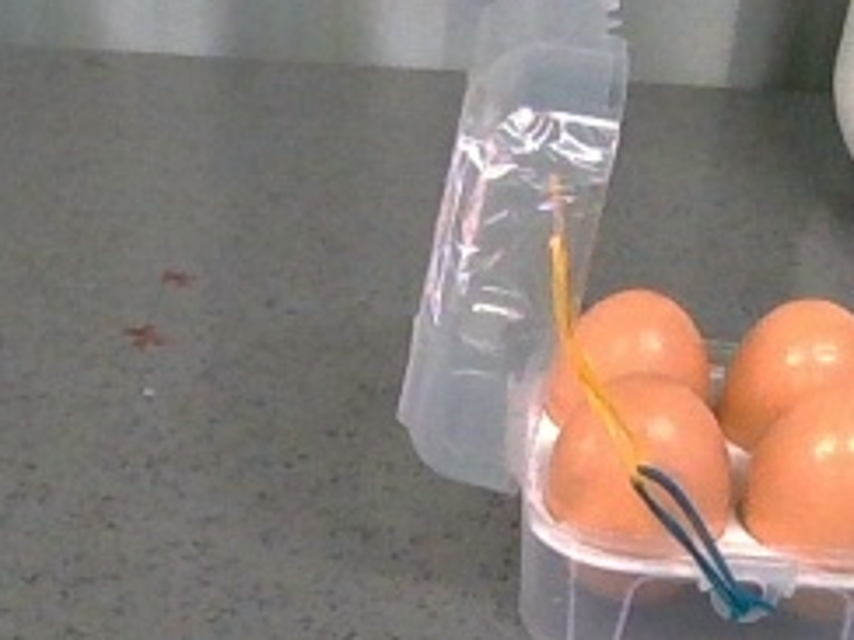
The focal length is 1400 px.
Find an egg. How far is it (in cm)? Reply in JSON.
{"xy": [838, 480], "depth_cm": 30.5}
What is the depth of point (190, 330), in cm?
46.2
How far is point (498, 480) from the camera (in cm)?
33.4
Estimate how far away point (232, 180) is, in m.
0.59
